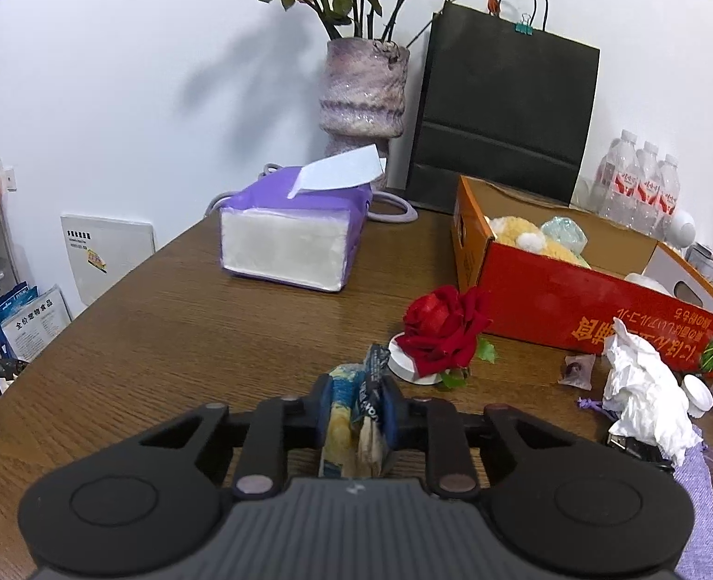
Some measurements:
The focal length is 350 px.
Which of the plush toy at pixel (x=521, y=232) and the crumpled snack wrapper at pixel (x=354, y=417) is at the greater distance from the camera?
Of the two, the plush toy at pixel (x=521, y=232) and the crumpled snack wrapper at pixel (x=354, y=417), the farther is the plush toy.
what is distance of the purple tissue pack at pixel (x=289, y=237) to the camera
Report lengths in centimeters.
In this image, the depth of the purple tissue pack at pixel (x=289, y=237) is roughly 24 centimeters.
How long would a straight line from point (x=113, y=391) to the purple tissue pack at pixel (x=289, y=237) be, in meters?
The vector from point (x=113, y=391) to the purple tissue pack at pixel (x=289, y=237) has a length of 0.16 meters.
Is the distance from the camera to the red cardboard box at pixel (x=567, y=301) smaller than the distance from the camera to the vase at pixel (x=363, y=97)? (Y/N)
Y
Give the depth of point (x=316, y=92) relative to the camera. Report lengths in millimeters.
The depth of point (x=316, y=92) is 537 millimeters.
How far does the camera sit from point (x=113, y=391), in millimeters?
Point (x=113, y=391) sits 152 millimeters from the camera.
